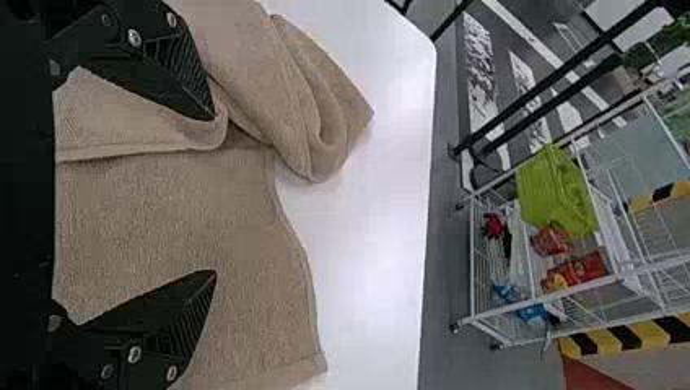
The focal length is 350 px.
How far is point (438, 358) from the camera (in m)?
1.361
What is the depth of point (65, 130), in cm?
25.3
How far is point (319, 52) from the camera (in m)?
0.423
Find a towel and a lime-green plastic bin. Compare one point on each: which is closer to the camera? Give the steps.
Towel: at (171, 208), depth ≈ 26.8 cm
Lime-green plastic bin: at (552, 186), depth ≈ 142.0 cm
Depths: 26.8 < 142.0
Closer to the camera: towel
